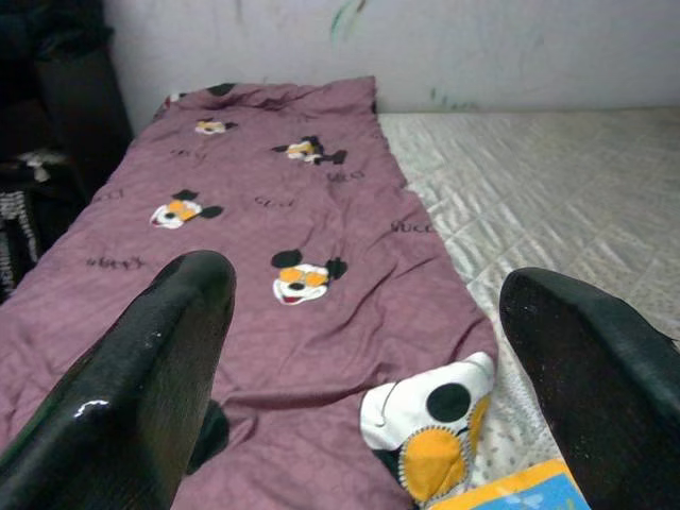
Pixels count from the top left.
The surface at (427, 203) lies at roughly 89.2 centimeters from the camera.
Between the surface at (44, 258) and the surface at (337, 487), the one that lies farther from the camera is the surface at (44, 258).
The camera is separated from the surface at (123, 215) by 82.6 centimeters.
The nearer to the camera, of the surface at (441, 318) and the surface at (183, 201), is the surface at (441, 318).
Taking depth into account, the surface at (258, 262) and the surface at (427, 203) are 38.4 centimeters apart.
Looking through the camera, the surface at (258, 262) is about 71.1 centimeters away.
